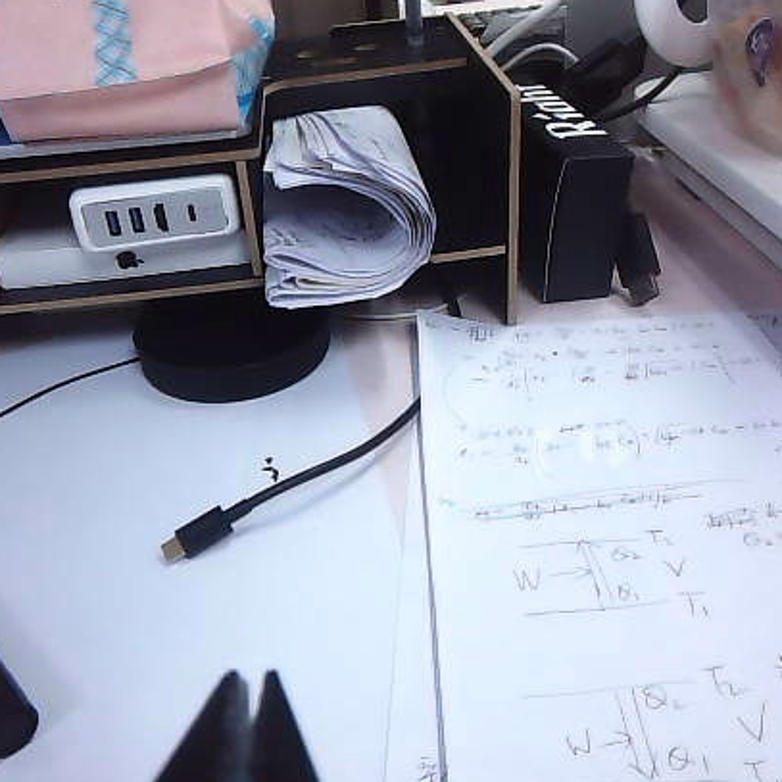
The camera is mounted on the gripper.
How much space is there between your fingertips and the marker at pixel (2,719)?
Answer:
7.7 in
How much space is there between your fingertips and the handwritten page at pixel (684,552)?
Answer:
9.8 in
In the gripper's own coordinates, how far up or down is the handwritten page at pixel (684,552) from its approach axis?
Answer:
5.5 in down
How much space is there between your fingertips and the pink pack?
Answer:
13.3 in
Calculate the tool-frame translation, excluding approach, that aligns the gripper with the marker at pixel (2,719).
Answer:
3.6 in left, then 5.7 in down
